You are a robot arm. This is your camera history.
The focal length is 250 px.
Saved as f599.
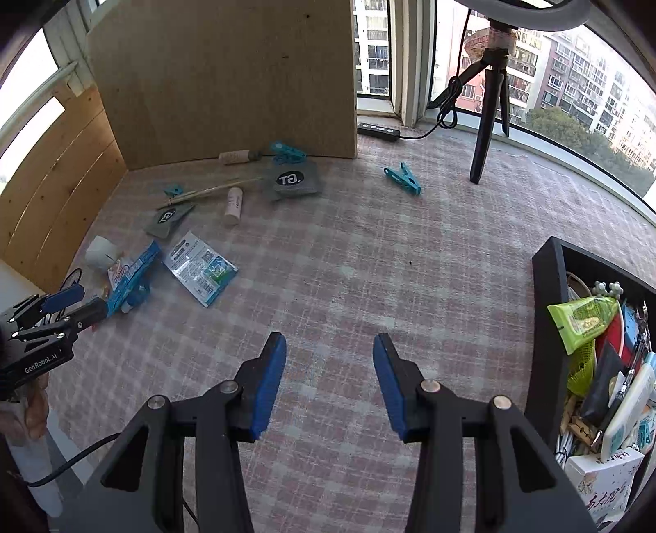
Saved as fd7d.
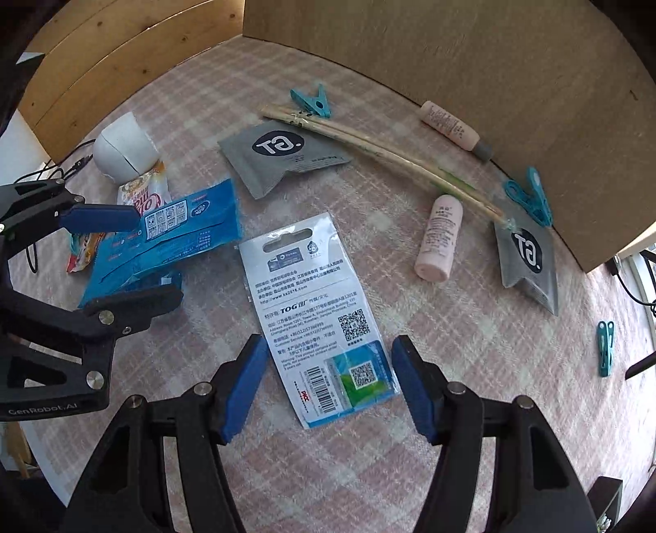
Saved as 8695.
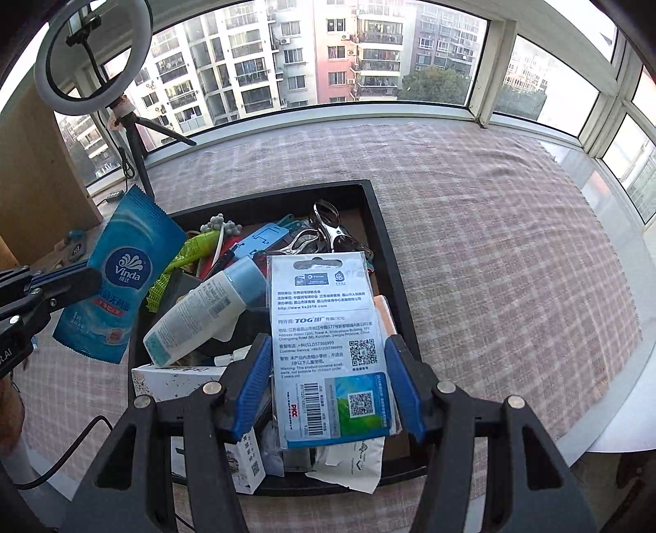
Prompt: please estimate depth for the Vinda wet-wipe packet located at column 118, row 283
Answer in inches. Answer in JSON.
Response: {"answer_in": 4.8}

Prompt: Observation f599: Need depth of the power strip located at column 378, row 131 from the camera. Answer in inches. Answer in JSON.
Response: {"answer_in": 13.1}

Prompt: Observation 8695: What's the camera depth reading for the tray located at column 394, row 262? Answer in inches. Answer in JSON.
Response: {"answer_in": 10.3}

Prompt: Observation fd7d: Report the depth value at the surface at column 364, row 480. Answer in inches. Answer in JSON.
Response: {"answer_in": 4.1}

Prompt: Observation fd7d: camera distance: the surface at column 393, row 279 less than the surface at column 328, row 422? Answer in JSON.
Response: {"answer": false}

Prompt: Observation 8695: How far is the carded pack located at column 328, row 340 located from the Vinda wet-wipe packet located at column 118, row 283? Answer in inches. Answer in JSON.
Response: {"answer_in": 5.5}

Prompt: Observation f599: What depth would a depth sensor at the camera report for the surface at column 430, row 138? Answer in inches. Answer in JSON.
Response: {"answer_in": 13.2}

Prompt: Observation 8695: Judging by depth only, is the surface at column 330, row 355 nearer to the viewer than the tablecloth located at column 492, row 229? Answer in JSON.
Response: {"answer": true}

